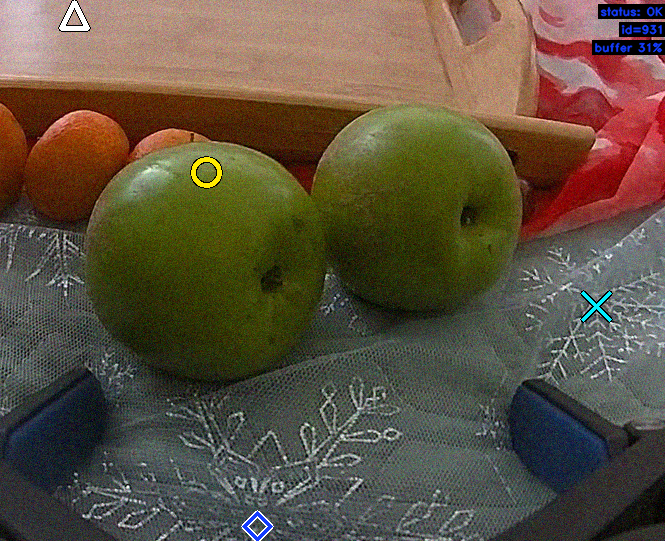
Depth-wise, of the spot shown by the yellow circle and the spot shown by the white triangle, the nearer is the spot shown by the yellow circle.
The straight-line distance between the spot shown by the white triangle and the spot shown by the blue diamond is 28.5 centimeters.
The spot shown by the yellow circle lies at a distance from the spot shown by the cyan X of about 11.6 centimeters.
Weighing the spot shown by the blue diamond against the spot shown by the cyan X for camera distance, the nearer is the spot shown by the blue diamond.
